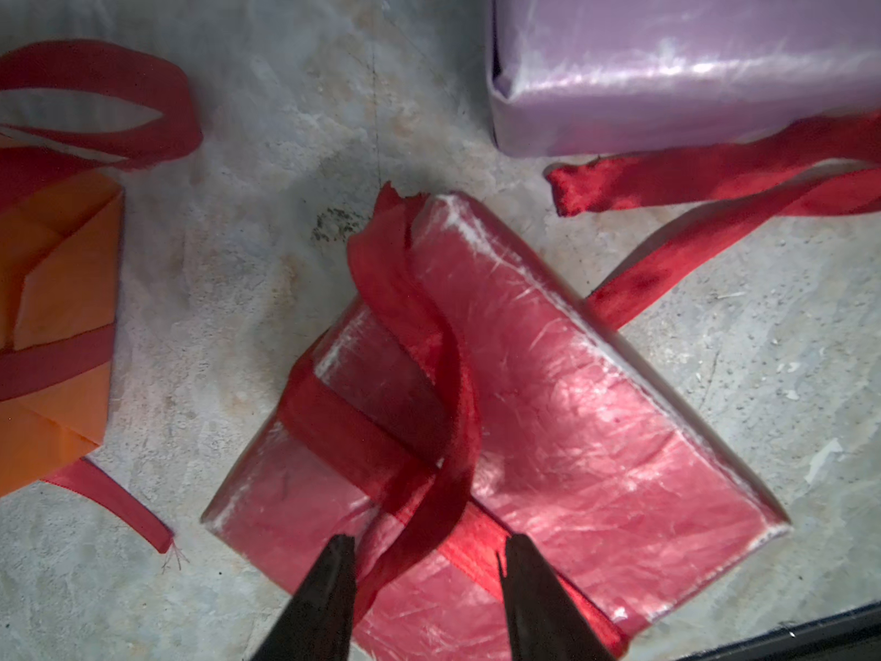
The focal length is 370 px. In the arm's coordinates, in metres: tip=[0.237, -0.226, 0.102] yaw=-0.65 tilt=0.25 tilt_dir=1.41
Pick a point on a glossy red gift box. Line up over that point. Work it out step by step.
Glossy red gift box: at (605, 473)
Spot straight below the gripper: (434, 505)
Error right in the image ≈ 0.049 m
Error up in the image ≈ 0.010 m
Image right, in the arm's axes = (cos(yaw), sin(yaw)) = (cos(-0.65), sin(-0.65)) = (0.796, -0.605)
Image up, in the arm's axes = (-sin(yaw), cos(yaw)) = (0.605, 0.796)
Move = error right * image right + error up * image up = 0.049 * (0.796, -0.605) + 0.010 * (0.605, 0.796) = (0.045, -0.022) m
Goal = tip + move = (0.237, -0.226) + (0.045, -0.022) = (0.282, -0.248) m
Length of the move = sqrt(0.045^2 + (-0.022)^2) = 0.050 m
Lined up before moving (within 0.02 m)? 0.050 >= 0.02, so no
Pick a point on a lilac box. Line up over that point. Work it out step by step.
Lilac box: at (608, 76)
Spot straight below the gripper: (434, 505)
Error right in the image ≈ 0.040 m
Error up in the image ≈ 0.104 m
Image right, in the arm's axes = (cos(yaw), sin(yaw)) = (cos(-0.65), sin(-0.65)) = (0.796, -0.605)
Image up, in the arm's axes = (-sin(yaw), cos(yaw)) = (0.605, 0.796)
Move = error right * image right + error up * image up = 0.040 * (0.796, -0.605) + 0.104 * (0.605, 0.796) = (0.095, 0.059) m
Goal = tip + move = (0.237, -0.226) + (0.095, 0.059) = (0.332, -0.167) m
Length of the move = sqrt(0.095^2 + 0.059^2) = 0.112 m
Lined up before moving (within 0.02 m)? 0.112 >= 0.02, so no
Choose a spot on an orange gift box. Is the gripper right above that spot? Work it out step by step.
Orange gift box: at (14, 285)
Spot straight below the gripper: (434, 505)
Error right in the image ≈ -0.157 m
Error up in the image ≈ 0.058 m
Image right, in the arm's axes = (cos(yaw), sin(yaw)) = (cos(-0.65), sin(-0.65)) = (0.796, -0.605)
Image up, in the arm's axes = (-sin(yaw), cos(yaw)) = (0.605, 0.796)
Move = error right * image right + error up * image up = -0.157 * (0.796, -0.605) + 0.058 * (0.605, 0.796) = (-0.090, 0.141) m
Goal = tip + move = (0.237, -0.226) + (-0.090, 0.141) = (0.147, -0.085) m
Length of the move = sqrt((-0.090)^2 + 0.141^2) = 0.167 m
Lined up (within 0.02 m)? 0.167 >= 0.02, so no
